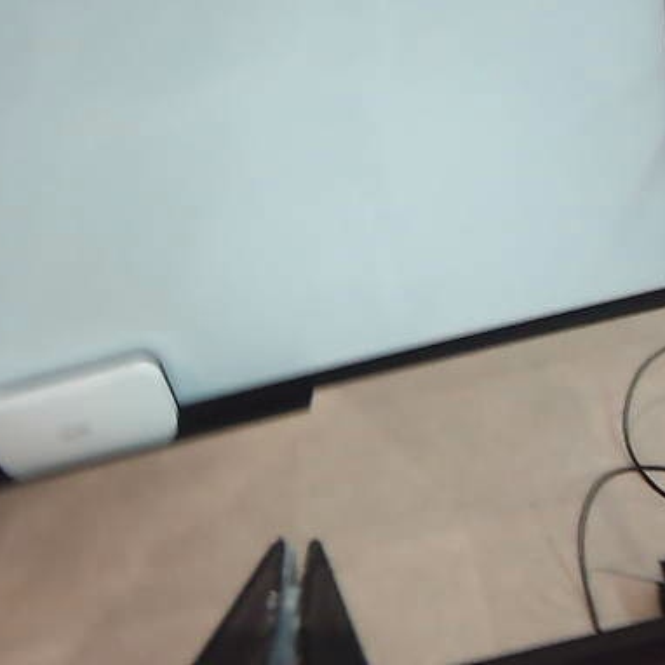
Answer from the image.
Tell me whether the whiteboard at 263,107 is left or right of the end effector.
Left, judging by the image.
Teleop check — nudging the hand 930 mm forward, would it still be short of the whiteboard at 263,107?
no
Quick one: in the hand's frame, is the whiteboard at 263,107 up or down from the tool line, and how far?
You'd move 100 mm down.
